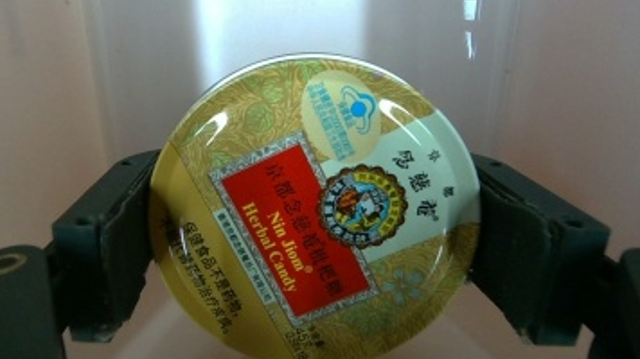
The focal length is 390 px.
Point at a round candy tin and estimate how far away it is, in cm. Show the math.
Position in the image: (311, 210)
Edge pixels: (150, 209), (479, 209)
Apparent span = 479 - 150 = 329 px
Physical span ~ 6.1 cm
Depth = focal length * physical span / apparent span = 390 * 6.1 / 329 = 7.2 cm
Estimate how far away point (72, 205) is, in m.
0.068
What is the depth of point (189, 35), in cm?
13.3
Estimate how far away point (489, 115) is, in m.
0.134
